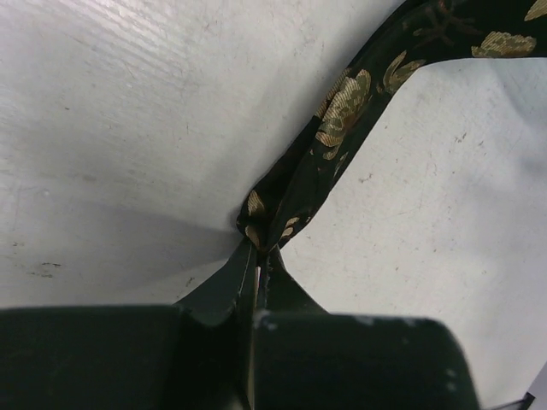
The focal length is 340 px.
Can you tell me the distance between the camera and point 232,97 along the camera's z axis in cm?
12.2

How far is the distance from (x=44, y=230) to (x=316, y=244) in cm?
11.9

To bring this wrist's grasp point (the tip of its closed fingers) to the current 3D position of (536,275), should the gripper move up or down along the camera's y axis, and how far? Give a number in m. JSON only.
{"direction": "down", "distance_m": 0.061}

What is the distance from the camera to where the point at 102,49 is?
9.6 centimetres

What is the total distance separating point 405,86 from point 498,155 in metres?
0.124

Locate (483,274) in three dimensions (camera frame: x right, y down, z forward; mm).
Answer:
(195, 61, 306)

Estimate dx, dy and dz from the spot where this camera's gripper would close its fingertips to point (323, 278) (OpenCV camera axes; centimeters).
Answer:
(3.4, 2.2, 3.9)

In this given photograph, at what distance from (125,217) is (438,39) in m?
0.143

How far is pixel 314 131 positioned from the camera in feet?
0.447

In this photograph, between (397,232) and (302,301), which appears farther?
(397,232)

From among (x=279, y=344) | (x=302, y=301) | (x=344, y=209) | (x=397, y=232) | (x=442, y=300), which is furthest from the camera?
(x=442, y=300)

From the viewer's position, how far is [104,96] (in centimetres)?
10.1

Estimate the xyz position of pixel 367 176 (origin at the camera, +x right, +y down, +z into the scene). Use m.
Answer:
(0.050, -0.017, 0.175)

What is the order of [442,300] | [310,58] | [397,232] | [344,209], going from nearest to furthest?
[310,58]
[344,209]
[397,232]
[442,300]

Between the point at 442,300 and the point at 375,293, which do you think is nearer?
the point at 375,293

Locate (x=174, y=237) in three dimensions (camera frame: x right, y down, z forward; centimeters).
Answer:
(-3.8, 1.1, 13.1)

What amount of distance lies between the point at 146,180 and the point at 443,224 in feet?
0.663

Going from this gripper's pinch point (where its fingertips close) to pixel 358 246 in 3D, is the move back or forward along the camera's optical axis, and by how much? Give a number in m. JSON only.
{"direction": "forward", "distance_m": 0.044}

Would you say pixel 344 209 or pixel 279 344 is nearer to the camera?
pixel 279 344

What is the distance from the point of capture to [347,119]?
134 millimetres

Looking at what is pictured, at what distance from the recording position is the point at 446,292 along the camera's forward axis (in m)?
0.279

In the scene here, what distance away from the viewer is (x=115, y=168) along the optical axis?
0.362 feet

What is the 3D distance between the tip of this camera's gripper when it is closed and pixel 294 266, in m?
0.031

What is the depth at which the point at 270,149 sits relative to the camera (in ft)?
0.454

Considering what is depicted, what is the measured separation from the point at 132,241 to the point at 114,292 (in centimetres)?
2.2

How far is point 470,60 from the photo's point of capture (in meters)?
0.182

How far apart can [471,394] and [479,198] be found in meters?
0.257
